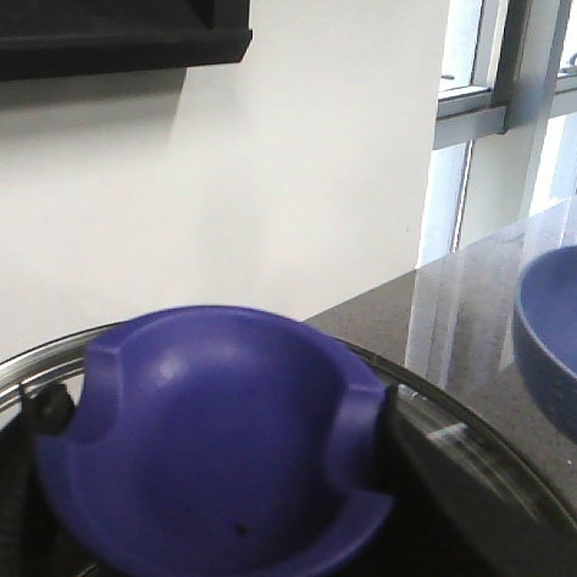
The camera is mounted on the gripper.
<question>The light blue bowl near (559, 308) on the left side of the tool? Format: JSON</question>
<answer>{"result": false}</answer>
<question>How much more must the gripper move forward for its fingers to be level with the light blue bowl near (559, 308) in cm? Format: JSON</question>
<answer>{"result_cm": 23}</answer>
